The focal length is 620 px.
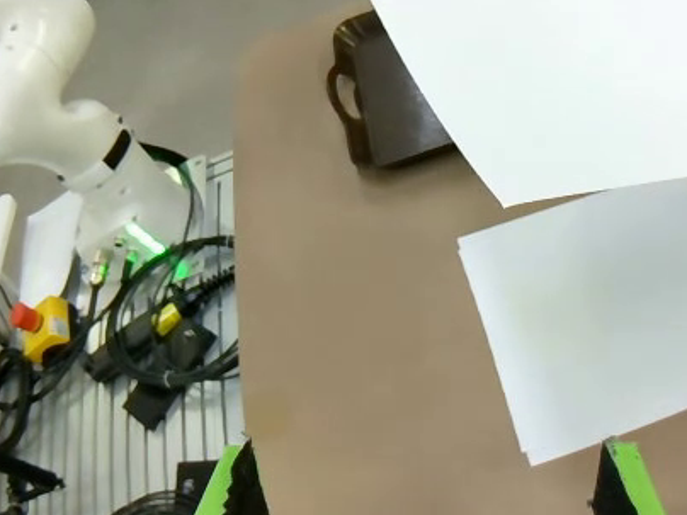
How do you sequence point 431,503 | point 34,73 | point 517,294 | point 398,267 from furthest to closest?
1. point 34,73
2. point 398,267
3. point 517,294
4. point 431,503

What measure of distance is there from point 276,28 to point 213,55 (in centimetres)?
30.8

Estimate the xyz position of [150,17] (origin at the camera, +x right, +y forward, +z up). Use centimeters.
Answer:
(-110.3, 313.9, 132.2)

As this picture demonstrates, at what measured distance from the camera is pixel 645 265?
0.470 m

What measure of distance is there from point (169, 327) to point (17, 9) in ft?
1.485

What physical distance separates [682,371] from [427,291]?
0.229m

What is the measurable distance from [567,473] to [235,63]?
7.843 ft

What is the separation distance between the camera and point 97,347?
81.8 centimetres

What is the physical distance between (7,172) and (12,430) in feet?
8.205

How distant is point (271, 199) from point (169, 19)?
276.7cm

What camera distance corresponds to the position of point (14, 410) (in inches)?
32.58

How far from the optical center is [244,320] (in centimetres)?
59.6

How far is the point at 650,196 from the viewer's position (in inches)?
19.80

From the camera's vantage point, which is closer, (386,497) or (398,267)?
(386,497)

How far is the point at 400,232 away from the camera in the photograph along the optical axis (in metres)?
0.584

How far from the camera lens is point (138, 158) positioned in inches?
31.84

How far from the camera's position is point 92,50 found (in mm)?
3219

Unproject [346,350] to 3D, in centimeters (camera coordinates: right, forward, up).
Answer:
(0.2, 53.5, -8.2)

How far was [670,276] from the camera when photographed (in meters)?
0.456

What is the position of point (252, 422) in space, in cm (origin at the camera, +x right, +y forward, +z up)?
(-8.3, 53.2, -14.6)

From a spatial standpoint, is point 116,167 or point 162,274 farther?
point 162,274

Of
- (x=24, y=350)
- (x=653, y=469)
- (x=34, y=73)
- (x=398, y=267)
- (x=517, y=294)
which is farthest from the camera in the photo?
(x=24, y=350)

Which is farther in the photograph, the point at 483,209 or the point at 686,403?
the point at 483,209
